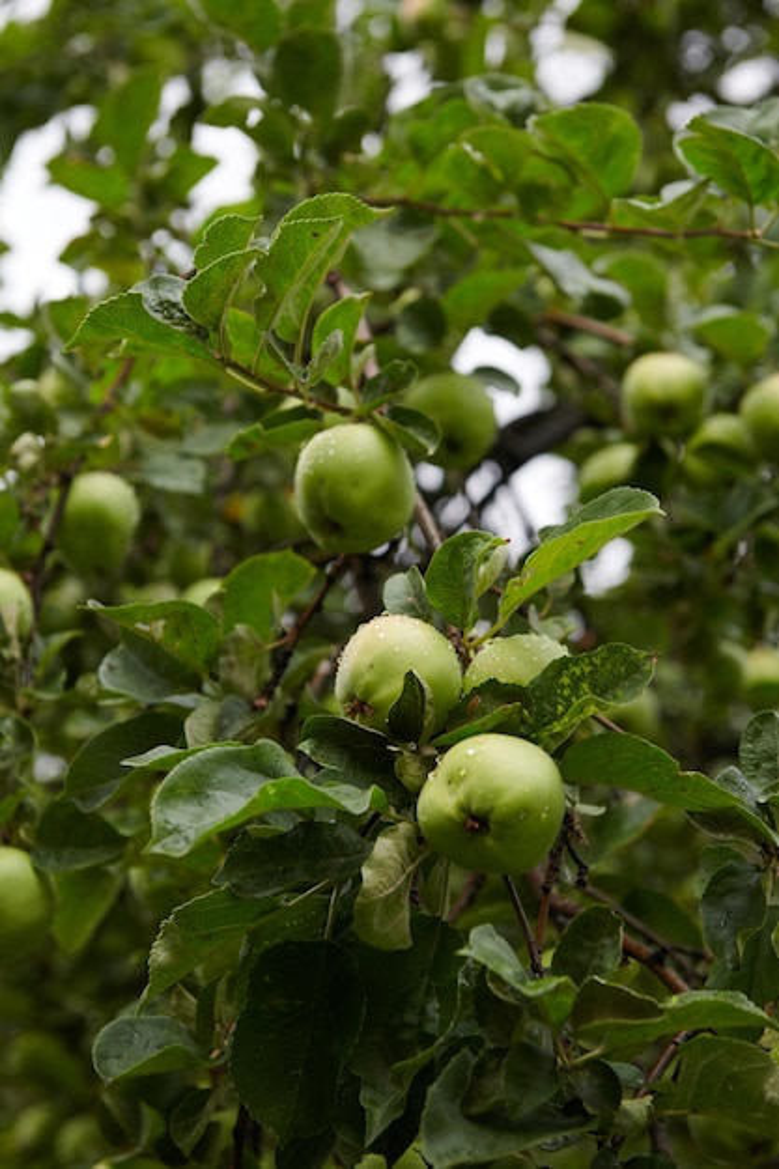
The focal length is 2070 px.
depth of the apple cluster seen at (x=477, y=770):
866 millimeters
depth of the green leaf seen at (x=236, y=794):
866 millimeters
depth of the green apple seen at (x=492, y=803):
858 millimeters
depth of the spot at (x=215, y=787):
868 millimeters
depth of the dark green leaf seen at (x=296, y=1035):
929 millimeters
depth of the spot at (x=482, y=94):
1307 millimeters
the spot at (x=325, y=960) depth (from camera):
932 millimeters
